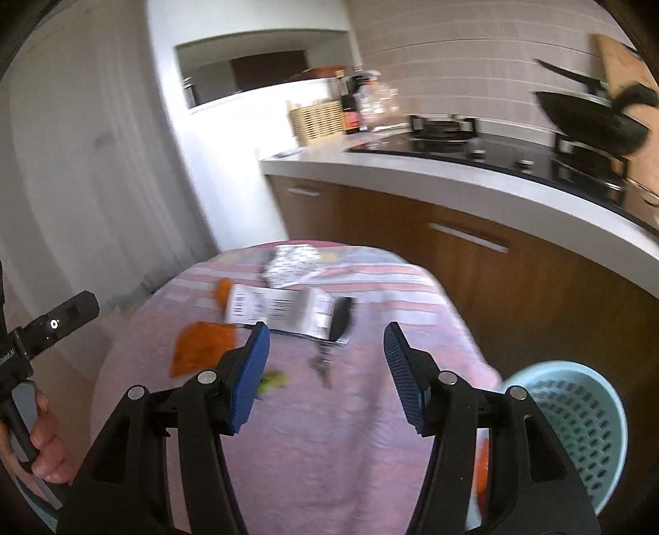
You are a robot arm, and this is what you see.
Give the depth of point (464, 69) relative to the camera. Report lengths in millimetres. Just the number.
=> 576
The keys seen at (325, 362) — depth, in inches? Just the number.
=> 10.7
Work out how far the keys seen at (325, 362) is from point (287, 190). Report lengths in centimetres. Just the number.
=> 62.4
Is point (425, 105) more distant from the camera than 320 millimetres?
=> yes
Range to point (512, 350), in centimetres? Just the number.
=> 39.6
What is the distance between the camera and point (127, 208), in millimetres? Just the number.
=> 803
